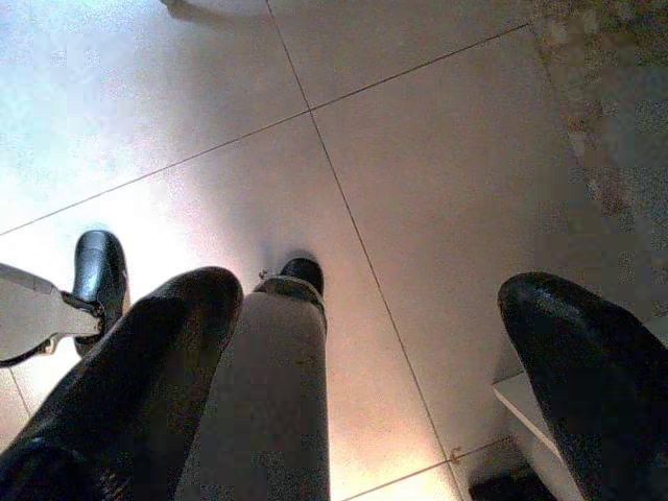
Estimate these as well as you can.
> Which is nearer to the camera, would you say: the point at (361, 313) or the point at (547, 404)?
the point at (547, 404)
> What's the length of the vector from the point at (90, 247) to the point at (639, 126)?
~80.5 centimetres
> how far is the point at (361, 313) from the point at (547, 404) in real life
~53.6 centimetres
